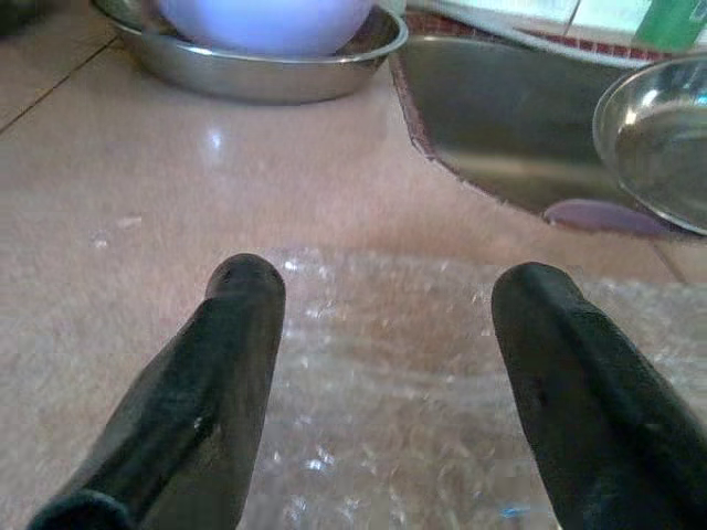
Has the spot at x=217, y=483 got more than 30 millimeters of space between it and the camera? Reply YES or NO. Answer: YES
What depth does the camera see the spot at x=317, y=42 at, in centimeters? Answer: 23.8 centimeters
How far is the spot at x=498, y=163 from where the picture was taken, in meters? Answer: 0.528 meters
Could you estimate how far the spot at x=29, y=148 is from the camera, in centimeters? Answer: 18.4 centimeters
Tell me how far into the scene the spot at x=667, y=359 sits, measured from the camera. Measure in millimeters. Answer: 146 millimeters
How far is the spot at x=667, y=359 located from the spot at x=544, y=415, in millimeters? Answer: 99 millimeters
